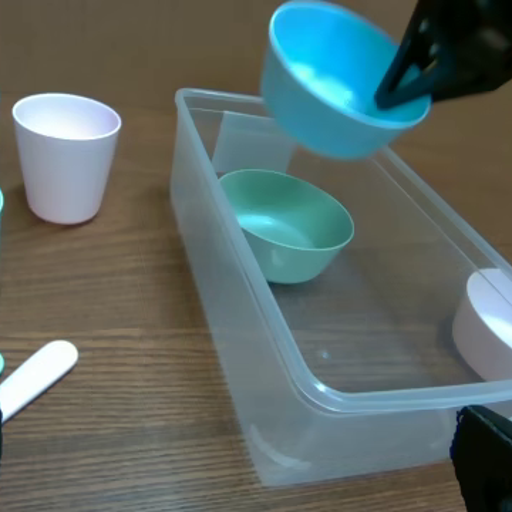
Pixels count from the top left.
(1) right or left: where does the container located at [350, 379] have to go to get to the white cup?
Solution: left
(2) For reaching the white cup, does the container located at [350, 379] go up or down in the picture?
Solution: up
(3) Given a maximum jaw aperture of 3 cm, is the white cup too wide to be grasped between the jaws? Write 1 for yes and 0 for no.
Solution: 1
